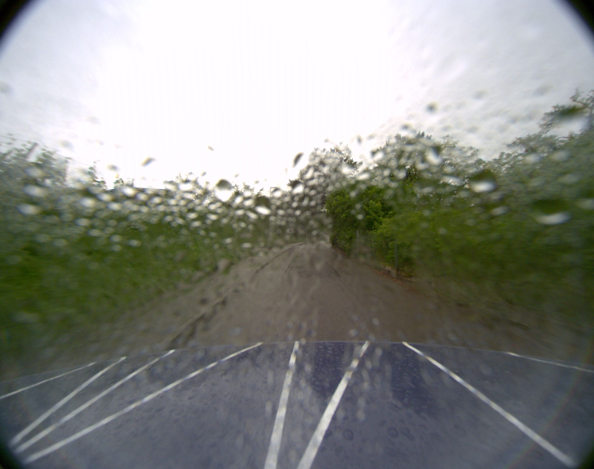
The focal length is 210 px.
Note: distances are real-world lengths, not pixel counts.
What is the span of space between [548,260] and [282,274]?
7.10 m

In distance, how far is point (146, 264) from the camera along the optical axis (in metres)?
5.70

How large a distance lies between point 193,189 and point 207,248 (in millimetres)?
13892

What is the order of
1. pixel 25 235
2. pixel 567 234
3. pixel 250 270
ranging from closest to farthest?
1. pixel 567 234
2. pixel 25 235
3. pixel 250 270

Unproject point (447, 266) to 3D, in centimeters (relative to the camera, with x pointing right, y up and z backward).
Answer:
(367, -74, -511)

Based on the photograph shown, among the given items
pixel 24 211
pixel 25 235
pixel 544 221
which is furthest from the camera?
pixel 24 211

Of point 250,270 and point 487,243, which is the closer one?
point 487,243

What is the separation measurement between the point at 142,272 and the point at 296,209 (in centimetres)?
1892

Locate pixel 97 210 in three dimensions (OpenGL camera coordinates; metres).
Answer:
(-6.55, 0.86, -6.82)

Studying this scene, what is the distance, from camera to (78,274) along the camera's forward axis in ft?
13.4

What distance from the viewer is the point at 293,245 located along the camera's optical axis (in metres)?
29.5

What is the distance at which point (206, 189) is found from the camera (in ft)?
68.8

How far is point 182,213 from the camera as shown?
1015 cm

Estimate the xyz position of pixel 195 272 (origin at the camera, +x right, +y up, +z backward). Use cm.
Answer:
(-346, -121, -703)

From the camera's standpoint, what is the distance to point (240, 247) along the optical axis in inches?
559

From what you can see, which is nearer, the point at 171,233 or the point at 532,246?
the point at 532,246

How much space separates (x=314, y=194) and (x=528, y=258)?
1613 cm

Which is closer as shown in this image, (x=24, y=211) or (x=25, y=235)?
(x=25, y=235)

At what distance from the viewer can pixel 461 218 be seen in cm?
472

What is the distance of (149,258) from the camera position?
234 inches

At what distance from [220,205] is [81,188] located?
2420cm

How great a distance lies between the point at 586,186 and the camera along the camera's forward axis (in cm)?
298

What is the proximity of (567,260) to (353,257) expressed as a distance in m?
9.03
